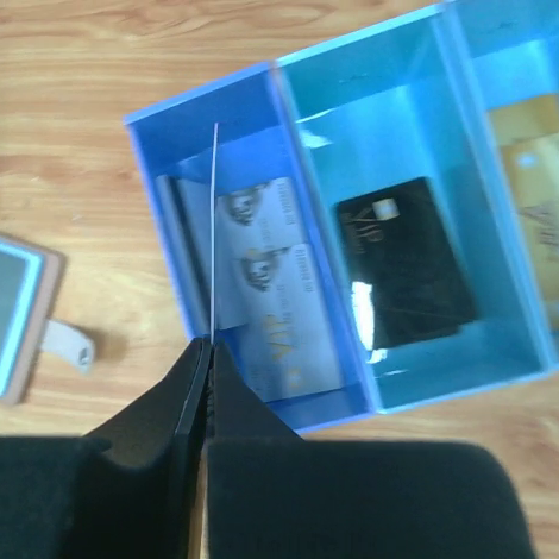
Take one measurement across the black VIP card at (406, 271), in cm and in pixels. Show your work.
Physical size ≈ 8.8 cm
Edge pixels: (383, 189), (426, 339)
Apparent size = √((426 - 383)² + (339 - 189)²) = 156 px
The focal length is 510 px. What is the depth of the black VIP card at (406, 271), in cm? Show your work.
Distance from the camera = focal length × physical size / apparent size = 510 × 8.8 / 156 = 28.8 cm
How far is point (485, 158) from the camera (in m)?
0.221
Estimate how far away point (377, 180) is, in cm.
29.6
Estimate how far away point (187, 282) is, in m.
0.256
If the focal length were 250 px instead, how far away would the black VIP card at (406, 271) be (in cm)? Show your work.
Distance from the camera = focal length × physical size / apparent size = 250 × 8.8 / 156 = 14.1 cm
